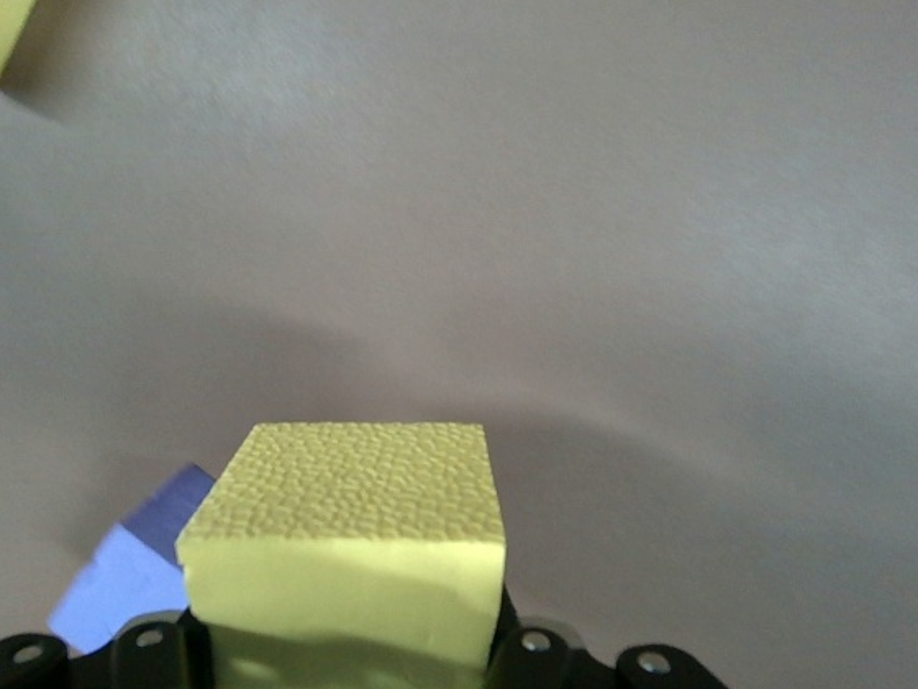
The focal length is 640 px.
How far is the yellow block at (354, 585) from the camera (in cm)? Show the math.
Real size ≈ 5.8 cm
Opposite edges: (187, 585), (500, 585)
Apparent size = 500 - 187 = 313 px
Depth = focal length × real size / apparent size = 640 × 5.8 / 313 = 11.9 cm
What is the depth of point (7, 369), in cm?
28.4
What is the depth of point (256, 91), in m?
0.241
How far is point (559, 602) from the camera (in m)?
0.276
